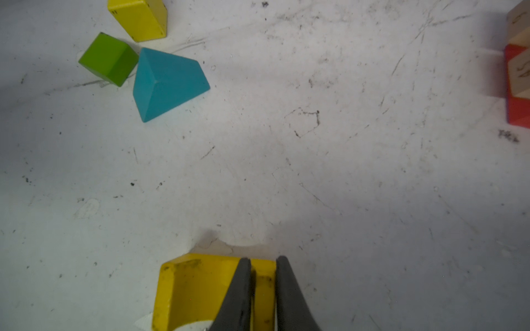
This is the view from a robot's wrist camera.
Would a sideways shift to the camera's right take the gripper away from or toward the yellow block at column 140, row 15?
a) away from b) toward
=> a) away from
If the gripper closed right now aiming at the green cube at column 109, row 58, on which side of the gripper, from the camera's view, would the green cube at column 109, row 58 be left behind, right or left?
a) right b) left
=> b) left
